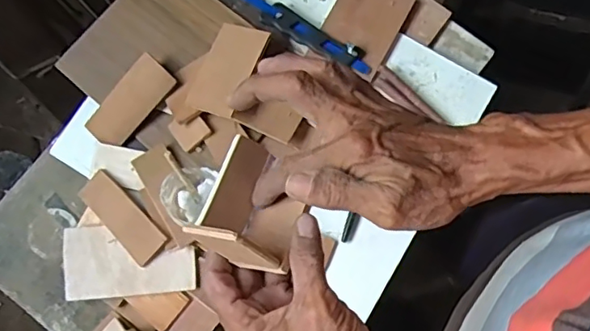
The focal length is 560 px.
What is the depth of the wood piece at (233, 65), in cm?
62.1
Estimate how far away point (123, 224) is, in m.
0.608
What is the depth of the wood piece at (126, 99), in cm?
64.0
